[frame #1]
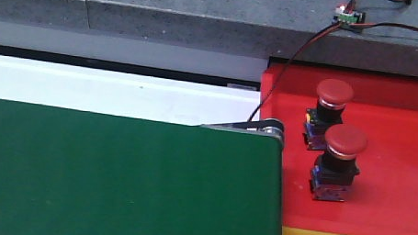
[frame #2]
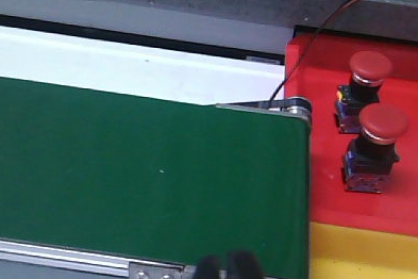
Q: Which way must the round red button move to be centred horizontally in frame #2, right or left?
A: left
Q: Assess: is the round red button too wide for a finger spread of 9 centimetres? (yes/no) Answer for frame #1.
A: no
